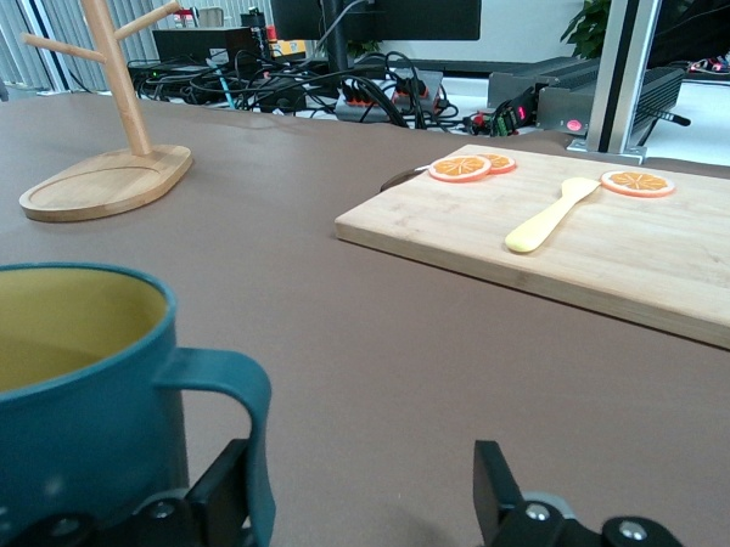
Q1. Which side of the handle at pixel (x=231, y=373), left or right from the camera's view, can a gripper come in from sideways with no risk of bumping the teal cup at pixel (x=95, y=371)?
[A] left [B] right
A1. [B]

Q2. With only leftward moves allowed in the camera's view, which of the handle at pixel (x=231, y=373) or the teal cup at pixel (x=95, y=371) should be moved to close the gap between them?
[A] the handle [B] the teal cup
A2. [A]

